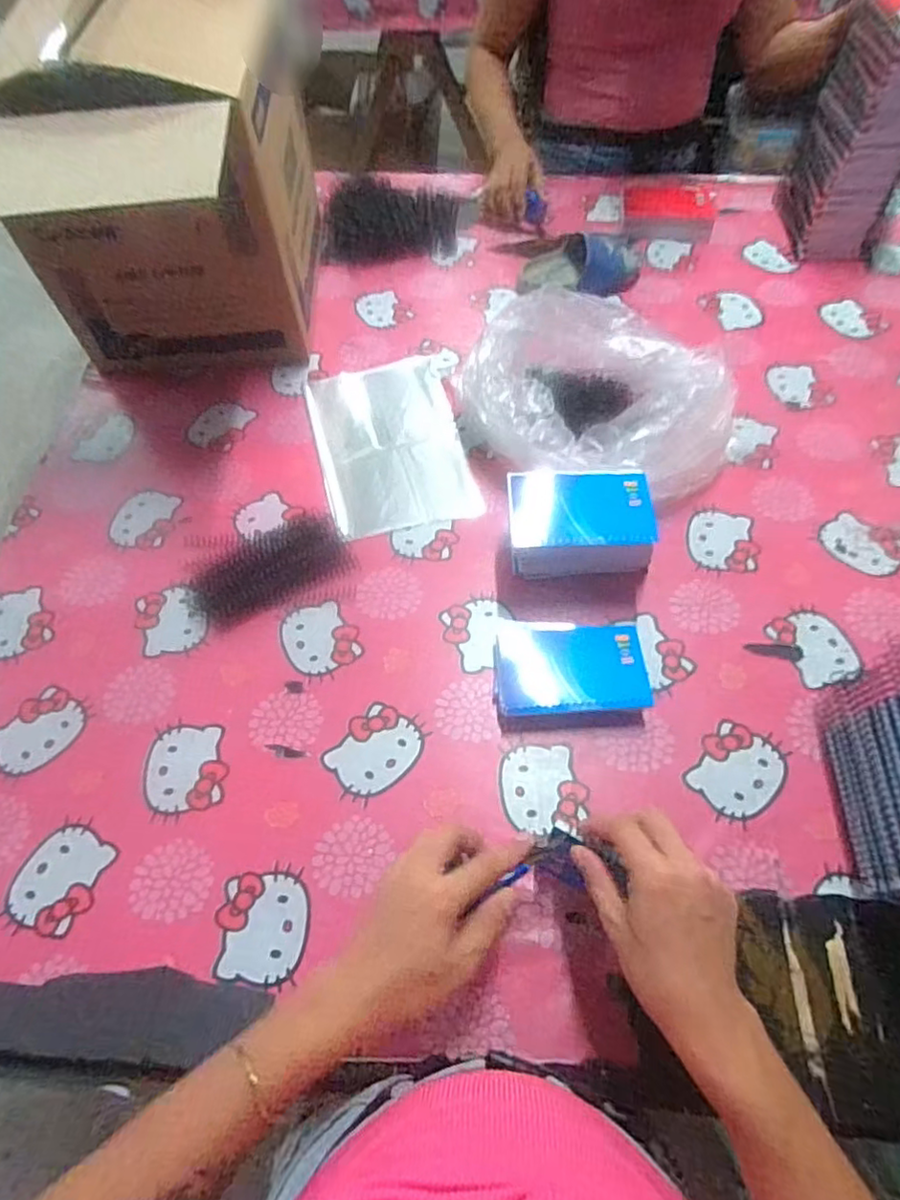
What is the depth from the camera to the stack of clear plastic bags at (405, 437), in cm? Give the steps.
Edges: (373, 368), (412, 529)
True size parallel to the image plane ≈ 20.0 cm
Apparent size = √((412 - 373)² + (529 - 368)²) = 166 px
Focal length ≈ 630 px
Depth = focal length × true size / apparent size = 630 × 20.0 / 166 = 75.9 cm
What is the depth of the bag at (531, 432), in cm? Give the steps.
Edges: (462, 366), (732, 428)
True size parallel to the image plane ≈ 31.2 cm
Apparent size = √((732 - 462)² + (428 - 366)²) = 277 px
Depth = focal length × true size / apparent size = 630 × 31.2 / 277 = 71.0 cm
